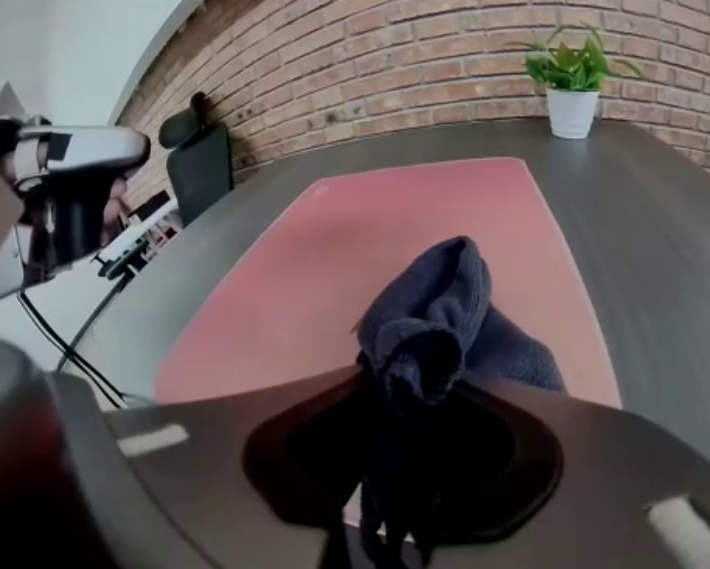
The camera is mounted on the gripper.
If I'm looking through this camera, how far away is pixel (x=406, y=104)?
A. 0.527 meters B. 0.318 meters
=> A. 0.527 meters
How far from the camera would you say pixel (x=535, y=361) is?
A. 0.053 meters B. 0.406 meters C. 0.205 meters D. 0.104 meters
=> D. 0.104 meters
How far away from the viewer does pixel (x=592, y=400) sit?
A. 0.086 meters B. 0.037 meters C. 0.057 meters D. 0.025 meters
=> A. 0.086 meters
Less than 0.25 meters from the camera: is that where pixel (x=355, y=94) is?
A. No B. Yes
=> A. No
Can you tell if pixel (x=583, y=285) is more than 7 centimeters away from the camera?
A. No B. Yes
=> B. Yes
